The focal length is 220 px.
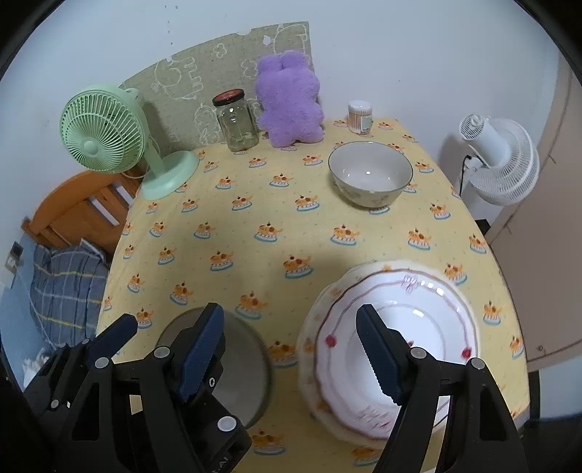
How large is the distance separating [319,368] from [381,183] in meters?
0.293

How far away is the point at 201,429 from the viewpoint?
54 millimetres

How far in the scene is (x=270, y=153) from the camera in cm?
45.8

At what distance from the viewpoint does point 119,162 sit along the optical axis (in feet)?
1.049

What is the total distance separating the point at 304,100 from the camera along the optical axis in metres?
0.381

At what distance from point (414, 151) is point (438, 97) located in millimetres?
277

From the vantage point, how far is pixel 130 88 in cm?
31.0

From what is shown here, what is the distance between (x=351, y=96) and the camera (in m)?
0.461

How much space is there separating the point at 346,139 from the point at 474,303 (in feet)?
1.353

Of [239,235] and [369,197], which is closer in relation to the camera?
[369,197]

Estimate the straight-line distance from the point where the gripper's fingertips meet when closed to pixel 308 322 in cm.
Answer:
10.3

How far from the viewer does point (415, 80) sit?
1.307 feet

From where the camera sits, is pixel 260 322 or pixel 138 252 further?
pixel 138 252

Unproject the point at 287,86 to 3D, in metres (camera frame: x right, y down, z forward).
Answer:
(-0.003, -0.328, 0.364)

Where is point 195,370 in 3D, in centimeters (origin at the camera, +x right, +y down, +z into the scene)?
(-3.6, 4.7, 7.2)

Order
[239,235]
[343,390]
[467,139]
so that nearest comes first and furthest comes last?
[343,390]
[239,235]
[467,139]

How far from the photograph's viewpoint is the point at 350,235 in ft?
1.040

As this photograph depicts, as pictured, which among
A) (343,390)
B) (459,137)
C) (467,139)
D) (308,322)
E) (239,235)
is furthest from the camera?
(459,137)

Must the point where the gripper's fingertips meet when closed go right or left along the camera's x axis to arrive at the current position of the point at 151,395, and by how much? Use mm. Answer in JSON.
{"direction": "left", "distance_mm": 46}

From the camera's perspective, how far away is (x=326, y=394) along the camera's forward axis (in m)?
0.171

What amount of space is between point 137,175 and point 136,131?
33.0cm

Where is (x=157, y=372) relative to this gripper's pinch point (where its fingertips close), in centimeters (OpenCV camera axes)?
(-4.8, 0.7, -6.8)

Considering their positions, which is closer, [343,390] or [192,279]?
[343,390]

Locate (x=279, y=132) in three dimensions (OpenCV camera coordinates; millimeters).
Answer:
(-21, -247, 431)

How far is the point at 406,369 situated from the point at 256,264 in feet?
0.874

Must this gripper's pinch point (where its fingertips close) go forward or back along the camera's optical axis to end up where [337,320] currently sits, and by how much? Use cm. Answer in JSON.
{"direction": "forward", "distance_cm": 8.2}

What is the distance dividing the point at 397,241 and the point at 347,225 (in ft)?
0.259
